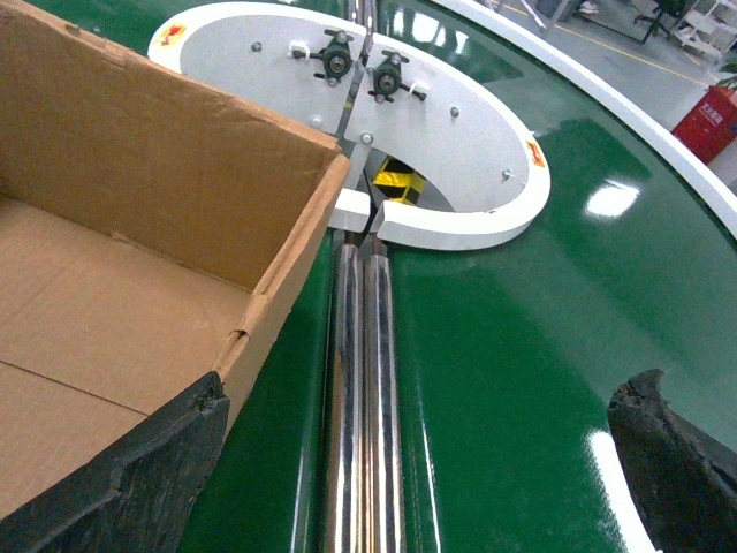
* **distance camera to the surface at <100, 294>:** 402 mm
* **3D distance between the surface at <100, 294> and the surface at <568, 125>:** 997 mm
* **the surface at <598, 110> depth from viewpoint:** 1161 mm
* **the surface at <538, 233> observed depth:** 722 mm
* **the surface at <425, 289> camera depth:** 556 mm
